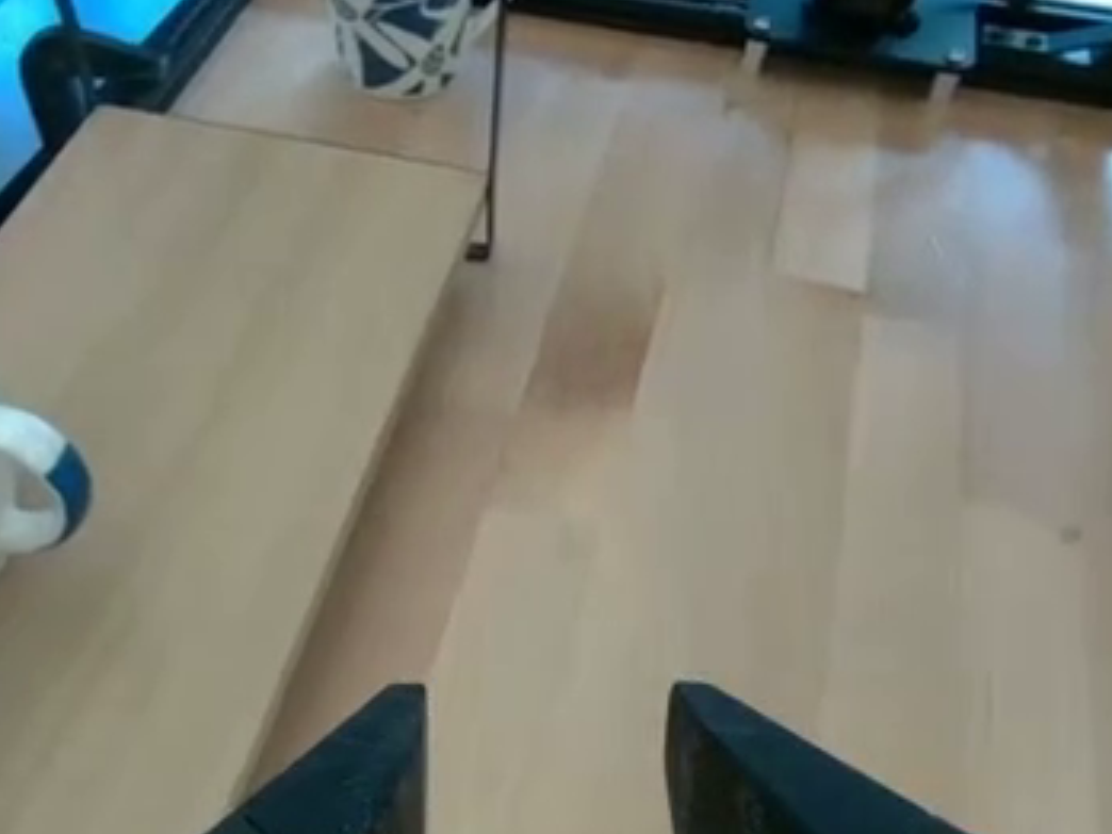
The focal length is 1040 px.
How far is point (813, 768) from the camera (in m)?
0.083
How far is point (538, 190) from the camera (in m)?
0.538
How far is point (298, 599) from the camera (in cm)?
35.0
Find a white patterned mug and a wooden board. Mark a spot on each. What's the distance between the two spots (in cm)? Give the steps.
White patterned mug: at (407, 17), depth ~ 53.1 cm
Wooden board: at (199, 289), depth ~ 42.8 cm
Difference in the image plane ~ 18.5 cm
Depth difference = 53.1 - 42.8 = 10.3 cm
Distance = sqrt(difference in the image plane**2 + depth difference**2) = sqrt(18.5**2 + 10.3**2) = 21.2 cm
